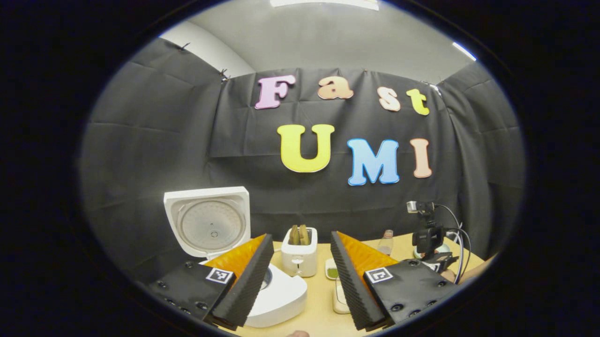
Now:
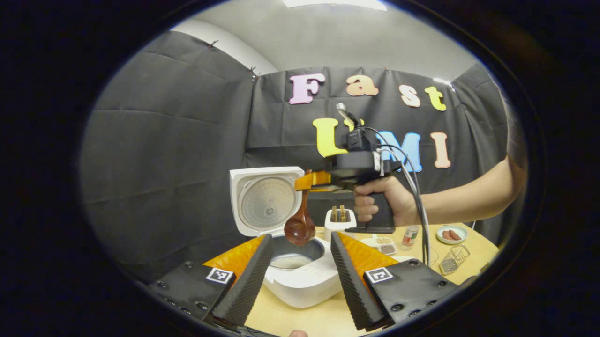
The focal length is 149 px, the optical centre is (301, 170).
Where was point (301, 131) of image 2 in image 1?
[265, 139]
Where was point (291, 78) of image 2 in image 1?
[260, 81]
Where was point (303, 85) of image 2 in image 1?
[271, 89]
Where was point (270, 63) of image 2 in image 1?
[248, 65]
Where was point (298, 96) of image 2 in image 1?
[264, 100]
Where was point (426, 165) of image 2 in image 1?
[404, 175]
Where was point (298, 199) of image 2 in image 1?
[247, 221]
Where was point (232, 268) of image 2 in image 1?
on the gripper
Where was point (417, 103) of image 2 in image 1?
[397, 106]
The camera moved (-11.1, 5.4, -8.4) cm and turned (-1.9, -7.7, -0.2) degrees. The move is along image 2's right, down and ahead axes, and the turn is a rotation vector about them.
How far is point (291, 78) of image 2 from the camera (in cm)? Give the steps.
In image 1: (260, 81)
Lens distortion: too large to triangulate
Depth by eye ≈ 102.5 cm
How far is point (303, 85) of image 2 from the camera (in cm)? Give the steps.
In image 1: (271, 89)
Lens distortion: too large to triangulate
Depth by eye ≈ 101.3 cm
